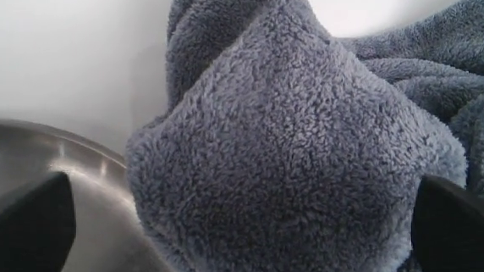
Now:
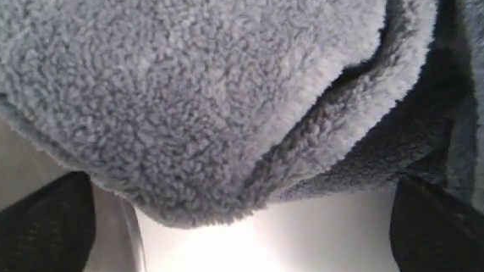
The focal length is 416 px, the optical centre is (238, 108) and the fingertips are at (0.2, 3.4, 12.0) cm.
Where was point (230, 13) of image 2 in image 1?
[339, 183]
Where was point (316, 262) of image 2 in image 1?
out of view
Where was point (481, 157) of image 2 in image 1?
out of view
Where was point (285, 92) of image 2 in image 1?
[384, 250]
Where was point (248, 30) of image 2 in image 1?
[353, 197]
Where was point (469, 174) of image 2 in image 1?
out of view
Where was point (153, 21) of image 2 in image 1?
[282, 189]
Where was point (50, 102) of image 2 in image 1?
[205, 250]
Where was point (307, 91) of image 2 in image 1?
[402, 248]
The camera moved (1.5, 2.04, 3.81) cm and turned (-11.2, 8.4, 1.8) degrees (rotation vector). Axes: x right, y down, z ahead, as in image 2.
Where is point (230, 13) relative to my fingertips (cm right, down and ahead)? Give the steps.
Same point in image 1: (339, 183)
Lens distortion: small
Corrected for the turn = (339, 183) rotated by (11.2, -8.4, -1.8) degrees = (276, 98)
Disparity in y = 98 - 13 = 85 px
Pixels from centre = 98 - 108 = -10 px
Depth = (focal length * move down - pixels from centre * move ahead) / disparity = (416 * 2.04 - (-10) * 3.81) / 85 = (848.64 - (-38.1)) / 85 = 886.74 / 85 = 10.4 cm
Right of the camera = (x - centre x) * depth / focal length = (230 - 238) * 10.4 / 416 = -0.2 cm
Down from the camera = (y - centre y) * depth / focal length = (13 - 108) * 10.4 / 416 = -2.4 cm
Offset = (right, down, depth) - fingertips = (-0.2, -2.4, 10.4) - (0.2, 3.4, 12.0) = (-0.4, -5.8, -1.6) cm
Is that point where the fingertips would close? no
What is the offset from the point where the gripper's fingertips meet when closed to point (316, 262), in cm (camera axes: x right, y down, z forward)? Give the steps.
Same point in image 1: out of view, so can't triangulate
Estimated depth: about 20.4 cm
Right of the camera = (x - centre x) * depth / focal length = (316 - 238) * 20.4 / 416 = 3.8 cm
Down from the camera = (y - centre y) * depth / focal length = (262 - 108) * 20.4 / 416 = 7.6 cm
Offset = (right, down, depth) - fingertips = (3.8, 7.6, 20.4) - (0.2, 3.4, 12.0) = (3.6, 4.2, 8.4) cm
Is that point where the fingertips would close? no
